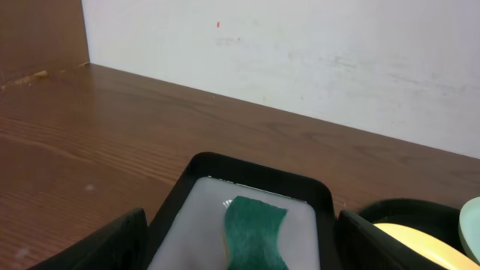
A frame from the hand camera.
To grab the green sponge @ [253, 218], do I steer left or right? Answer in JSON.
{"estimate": "right"}
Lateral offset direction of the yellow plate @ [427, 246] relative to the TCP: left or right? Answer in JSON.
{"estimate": "right"}
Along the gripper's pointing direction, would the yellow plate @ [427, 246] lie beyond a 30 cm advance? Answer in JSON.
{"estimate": false}
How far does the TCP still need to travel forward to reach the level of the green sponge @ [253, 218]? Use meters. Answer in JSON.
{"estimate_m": 0.130}
